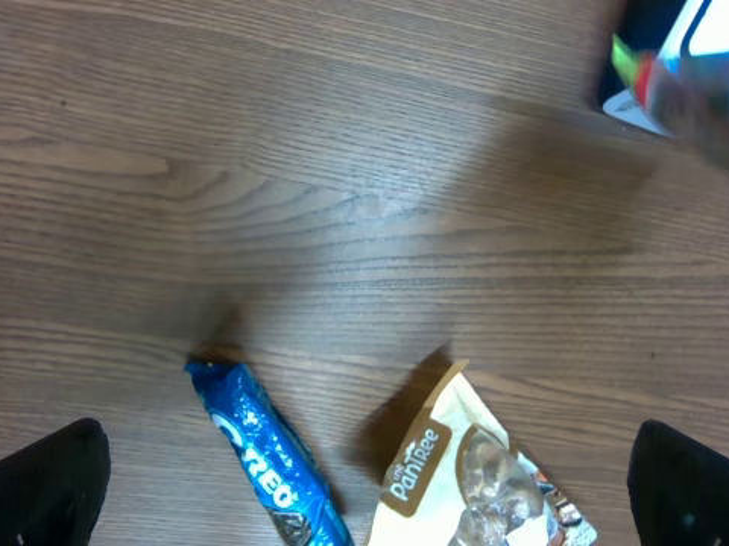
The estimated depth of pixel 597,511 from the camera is 16.9 inches.
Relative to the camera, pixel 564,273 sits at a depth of 15.6 inches.
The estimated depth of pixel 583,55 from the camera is 14.9 inches.
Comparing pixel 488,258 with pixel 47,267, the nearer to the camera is pixel 47,267.
